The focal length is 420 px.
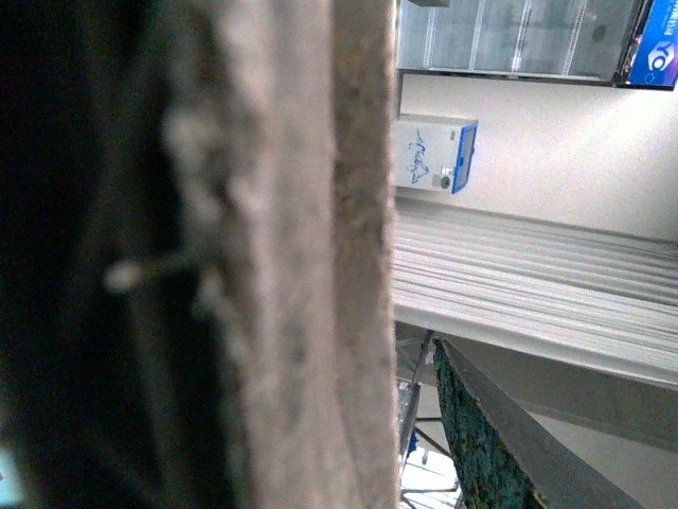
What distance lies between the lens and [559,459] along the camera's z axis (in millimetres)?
66

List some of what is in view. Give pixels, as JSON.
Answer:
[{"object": "handle", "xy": [285, 266]}]

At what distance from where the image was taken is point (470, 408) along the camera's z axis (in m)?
0.08

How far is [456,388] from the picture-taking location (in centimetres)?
8.7

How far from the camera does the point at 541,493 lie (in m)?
0.06

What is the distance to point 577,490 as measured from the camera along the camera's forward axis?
6.0 cm

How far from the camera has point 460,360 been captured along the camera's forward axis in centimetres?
9.2
